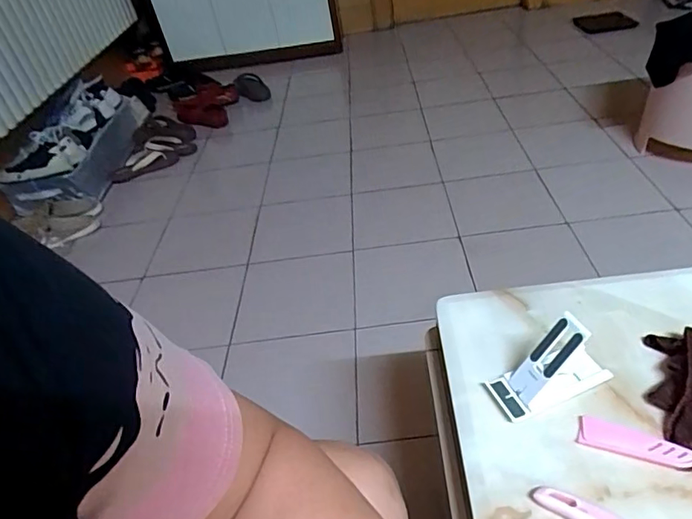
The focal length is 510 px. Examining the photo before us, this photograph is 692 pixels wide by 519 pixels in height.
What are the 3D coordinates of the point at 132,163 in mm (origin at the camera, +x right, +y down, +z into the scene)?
(-779, -351, 1937)

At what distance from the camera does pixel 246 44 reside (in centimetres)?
260.4

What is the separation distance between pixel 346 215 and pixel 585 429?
1.193 meters

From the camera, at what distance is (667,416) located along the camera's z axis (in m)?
0.453

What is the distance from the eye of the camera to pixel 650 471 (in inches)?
16.69

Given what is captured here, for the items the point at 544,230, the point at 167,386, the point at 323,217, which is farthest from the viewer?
the point at 323,217

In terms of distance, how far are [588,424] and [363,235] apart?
1159mm

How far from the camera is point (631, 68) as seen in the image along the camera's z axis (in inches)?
92.60

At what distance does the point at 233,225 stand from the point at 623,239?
3.807ft

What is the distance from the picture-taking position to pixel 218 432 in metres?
0.295

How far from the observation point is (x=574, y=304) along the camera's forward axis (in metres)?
0.592

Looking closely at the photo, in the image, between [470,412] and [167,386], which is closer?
[167,386]

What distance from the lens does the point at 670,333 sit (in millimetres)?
525

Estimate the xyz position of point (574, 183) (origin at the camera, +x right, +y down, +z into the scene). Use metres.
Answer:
(0.757, -0.252, 1.644)

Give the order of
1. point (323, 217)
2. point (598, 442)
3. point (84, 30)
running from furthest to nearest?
point (84, 30) → point (323, 217) → point (598, 442)

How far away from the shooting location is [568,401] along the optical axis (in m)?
0.489

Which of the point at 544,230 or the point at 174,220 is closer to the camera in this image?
the point at 544,230

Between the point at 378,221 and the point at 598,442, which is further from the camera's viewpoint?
the point at 378,221

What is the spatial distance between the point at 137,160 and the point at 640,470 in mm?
1899

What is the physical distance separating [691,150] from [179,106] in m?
1.951

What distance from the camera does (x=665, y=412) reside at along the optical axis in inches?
17.98

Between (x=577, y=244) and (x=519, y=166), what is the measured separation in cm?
35.7

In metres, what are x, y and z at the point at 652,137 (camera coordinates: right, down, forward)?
(0.965, -0.383, 1.547)
